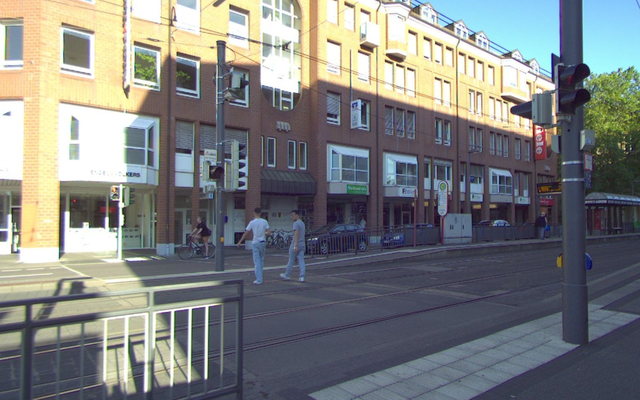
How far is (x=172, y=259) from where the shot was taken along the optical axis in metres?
17.1

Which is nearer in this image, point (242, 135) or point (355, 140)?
point (242, 135)

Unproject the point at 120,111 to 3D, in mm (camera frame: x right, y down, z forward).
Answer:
(-9359, -4005, 19809)

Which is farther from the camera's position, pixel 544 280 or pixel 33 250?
pixel 33 250

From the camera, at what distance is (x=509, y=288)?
8.61m

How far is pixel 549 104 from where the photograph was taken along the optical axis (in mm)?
4697

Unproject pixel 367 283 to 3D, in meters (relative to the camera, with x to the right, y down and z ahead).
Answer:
(1.09, 1.84, 9.46)

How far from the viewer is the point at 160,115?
67.8 ft

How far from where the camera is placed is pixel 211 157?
486 inches

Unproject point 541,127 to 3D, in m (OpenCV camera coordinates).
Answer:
(2.85, -0.89, 5.28)

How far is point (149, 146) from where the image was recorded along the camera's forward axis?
2010cm

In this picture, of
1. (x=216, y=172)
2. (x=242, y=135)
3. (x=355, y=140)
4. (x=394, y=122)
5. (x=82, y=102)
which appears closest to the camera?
(x=216, y=172)

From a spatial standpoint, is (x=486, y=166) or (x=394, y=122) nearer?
(x=394, y=122)

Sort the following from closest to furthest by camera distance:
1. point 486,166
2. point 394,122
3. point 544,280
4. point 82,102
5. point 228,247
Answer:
point 544,280 < point 82,102 < point 228,247 < point 394,122 < point 486,166

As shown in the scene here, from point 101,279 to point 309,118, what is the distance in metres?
19.3

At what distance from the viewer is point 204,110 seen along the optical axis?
72.4 ft

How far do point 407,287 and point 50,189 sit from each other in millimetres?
16071

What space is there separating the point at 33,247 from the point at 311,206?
14.7 metres

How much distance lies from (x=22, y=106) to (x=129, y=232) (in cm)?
811

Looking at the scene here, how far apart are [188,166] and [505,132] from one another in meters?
32.8

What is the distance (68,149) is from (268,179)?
10555 mm

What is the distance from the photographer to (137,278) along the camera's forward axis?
10.1 m

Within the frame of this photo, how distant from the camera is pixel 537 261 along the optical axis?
540 inches
